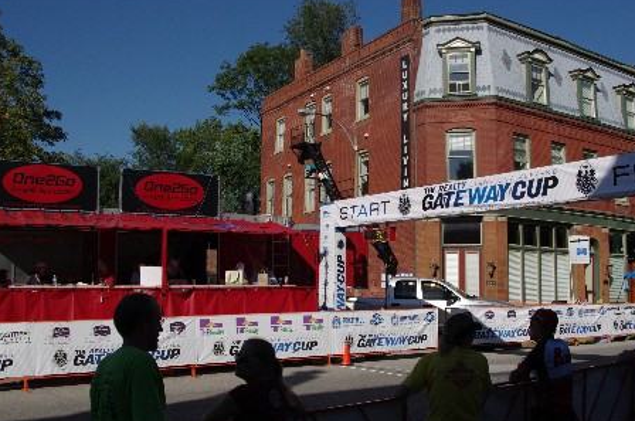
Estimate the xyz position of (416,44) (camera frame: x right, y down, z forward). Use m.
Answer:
(4.48, -7.54, 31.01)

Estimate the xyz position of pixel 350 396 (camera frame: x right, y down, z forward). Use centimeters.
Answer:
(56, 311, 1138)

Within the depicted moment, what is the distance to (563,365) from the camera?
533 cm

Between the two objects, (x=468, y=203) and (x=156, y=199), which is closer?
(x=468, y=203)

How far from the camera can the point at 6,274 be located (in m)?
18.1

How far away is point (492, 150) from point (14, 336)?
882 inches

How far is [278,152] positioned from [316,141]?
433cm

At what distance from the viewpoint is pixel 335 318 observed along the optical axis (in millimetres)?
15628

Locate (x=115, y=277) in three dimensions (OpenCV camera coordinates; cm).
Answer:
(-614, 203, 2105)

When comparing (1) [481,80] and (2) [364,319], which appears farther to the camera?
(1) [481,80]

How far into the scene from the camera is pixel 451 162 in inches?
1181

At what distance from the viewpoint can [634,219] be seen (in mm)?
35763

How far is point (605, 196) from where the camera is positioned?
1348 cm

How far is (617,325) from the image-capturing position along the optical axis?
21.8 metres

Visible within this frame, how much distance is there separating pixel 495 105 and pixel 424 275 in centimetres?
813

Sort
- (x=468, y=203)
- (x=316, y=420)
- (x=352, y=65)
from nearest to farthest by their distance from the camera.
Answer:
(x=316, y=420), (x=468, y=203), (x=352, y=65)

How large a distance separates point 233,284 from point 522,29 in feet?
66.1

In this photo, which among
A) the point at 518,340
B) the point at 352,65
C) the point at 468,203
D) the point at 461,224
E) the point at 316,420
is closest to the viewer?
the point at 316,420

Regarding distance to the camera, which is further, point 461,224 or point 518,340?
point 461,224

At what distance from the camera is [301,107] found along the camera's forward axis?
40.0 meters

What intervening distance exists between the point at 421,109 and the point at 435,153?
6.95ft

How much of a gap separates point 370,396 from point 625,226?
28.5m

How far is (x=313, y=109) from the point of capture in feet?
126
